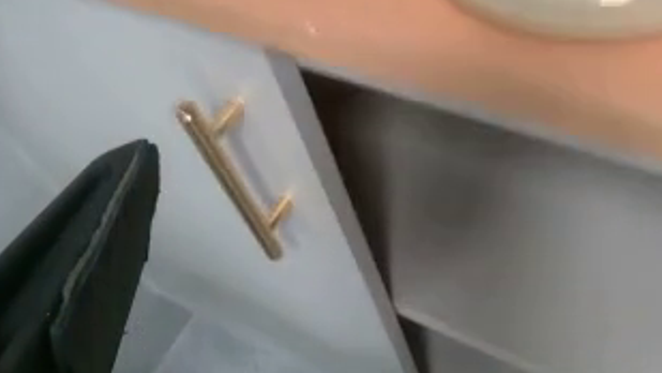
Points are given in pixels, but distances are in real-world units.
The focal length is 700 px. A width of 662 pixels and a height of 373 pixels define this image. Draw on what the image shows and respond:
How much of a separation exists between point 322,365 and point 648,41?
69.3 cm

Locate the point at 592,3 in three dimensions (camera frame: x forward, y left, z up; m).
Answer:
(0.212, -0.081, 0.057)

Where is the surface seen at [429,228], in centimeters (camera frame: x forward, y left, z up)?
(63.2, -9.1, -3.7)

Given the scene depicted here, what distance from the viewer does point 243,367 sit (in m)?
1.040

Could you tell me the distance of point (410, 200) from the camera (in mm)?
651

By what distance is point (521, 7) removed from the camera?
22.2 centimetres

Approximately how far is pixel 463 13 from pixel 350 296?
35.8cm

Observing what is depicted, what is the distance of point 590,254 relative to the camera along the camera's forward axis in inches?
22.91

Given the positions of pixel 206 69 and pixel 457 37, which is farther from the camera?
pixel 206 69

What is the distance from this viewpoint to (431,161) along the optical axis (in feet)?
2.190

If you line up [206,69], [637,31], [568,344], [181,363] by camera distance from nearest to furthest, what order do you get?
[637,31] < [206,69] < [568,344] < [181,363]

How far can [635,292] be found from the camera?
55.4 centimetres

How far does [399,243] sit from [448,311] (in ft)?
0.264

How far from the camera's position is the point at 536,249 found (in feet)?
1.956

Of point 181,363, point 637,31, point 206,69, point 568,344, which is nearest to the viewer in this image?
point 637,31

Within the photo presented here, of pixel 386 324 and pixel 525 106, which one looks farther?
pixel 386 324

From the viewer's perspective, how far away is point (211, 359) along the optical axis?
1.060m

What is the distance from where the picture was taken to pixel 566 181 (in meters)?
0.629

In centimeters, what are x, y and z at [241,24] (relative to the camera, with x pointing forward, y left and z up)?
(28.2, 3.5, 6.5)

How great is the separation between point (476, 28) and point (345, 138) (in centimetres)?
45.6

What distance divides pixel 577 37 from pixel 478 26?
3.6cm

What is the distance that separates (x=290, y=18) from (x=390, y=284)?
1.238 feet

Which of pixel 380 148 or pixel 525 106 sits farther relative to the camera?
pixel 380 148
